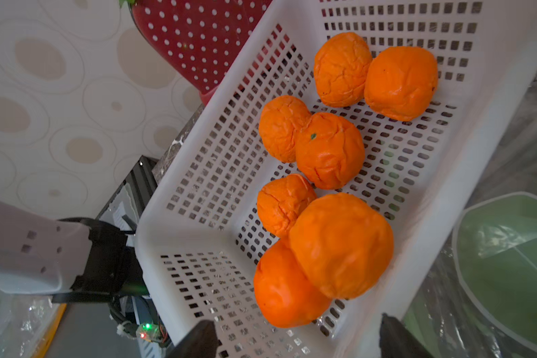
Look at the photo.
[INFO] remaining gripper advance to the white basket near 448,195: 47 mm
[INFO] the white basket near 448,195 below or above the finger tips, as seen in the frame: above
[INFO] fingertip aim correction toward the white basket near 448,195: 79 mm to the right / 36 mm up
